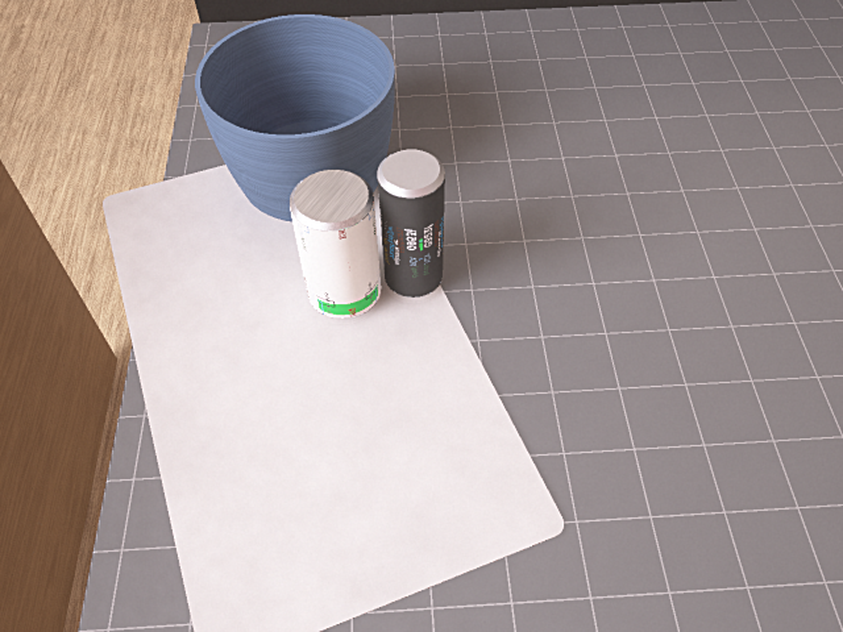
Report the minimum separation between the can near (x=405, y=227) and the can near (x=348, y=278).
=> approx. 5 millimetres
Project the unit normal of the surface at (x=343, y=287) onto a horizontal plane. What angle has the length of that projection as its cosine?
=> approx. 0°
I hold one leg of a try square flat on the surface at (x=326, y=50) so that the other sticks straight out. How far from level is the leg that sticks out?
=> approx. 5°
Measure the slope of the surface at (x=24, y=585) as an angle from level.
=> approx. 90°
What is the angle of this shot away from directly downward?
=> approx. 36°
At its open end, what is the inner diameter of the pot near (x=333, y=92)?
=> approx. 170 millimetres
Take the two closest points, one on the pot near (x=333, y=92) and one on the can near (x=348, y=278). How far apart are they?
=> approx. 41 millimetres
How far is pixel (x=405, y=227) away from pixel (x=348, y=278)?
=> approx. 64 millimetres
